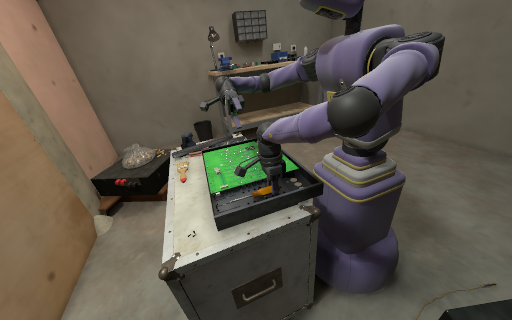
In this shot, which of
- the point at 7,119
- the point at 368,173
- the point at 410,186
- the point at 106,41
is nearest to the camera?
the point at 368,173

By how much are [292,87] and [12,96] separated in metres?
2.914

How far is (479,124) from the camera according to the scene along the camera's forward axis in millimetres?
1647

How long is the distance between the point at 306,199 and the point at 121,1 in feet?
9.020

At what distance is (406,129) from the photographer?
87.57 inches

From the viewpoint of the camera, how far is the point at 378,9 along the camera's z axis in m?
2.164

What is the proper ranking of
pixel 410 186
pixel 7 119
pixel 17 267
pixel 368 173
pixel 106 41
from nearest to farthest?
pixel 368 173
pixel 17 267
pixel 7 119
pixel 410 186
pixel 106 41

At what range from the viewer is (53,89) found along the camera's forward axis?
5.373ft

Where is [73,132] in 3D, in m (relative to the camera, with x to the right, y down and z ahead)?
(-1.719, -0.259, 1.744)

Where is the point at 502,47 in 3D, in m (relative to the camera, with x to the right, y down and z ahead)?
(1.898, -0.866, 1.425)

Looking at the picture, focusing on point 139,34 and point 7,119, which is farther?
point 139,34

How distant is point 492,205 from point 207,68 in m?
2.917

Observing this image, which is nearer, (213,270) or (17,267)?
(213,270)

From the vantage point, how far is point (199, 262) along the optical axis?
1.439ft

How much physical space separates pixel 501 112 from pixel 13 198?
318.9 cm

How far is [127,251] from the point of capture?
1.142 metres

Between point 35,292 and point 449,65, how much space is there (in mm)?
3232

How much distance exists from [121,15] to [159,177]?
1.885m

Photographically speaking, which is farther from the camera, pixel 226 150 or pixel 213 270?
pixel 226 150

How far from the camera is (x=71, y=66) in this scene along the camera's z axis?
2.009 m

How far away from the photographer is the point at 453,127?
71.56 inches

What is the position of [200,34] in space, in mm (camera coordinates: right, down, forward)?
(-690, -1561, 2302)

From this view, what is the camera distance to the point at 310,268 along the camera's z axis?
25.18 inches
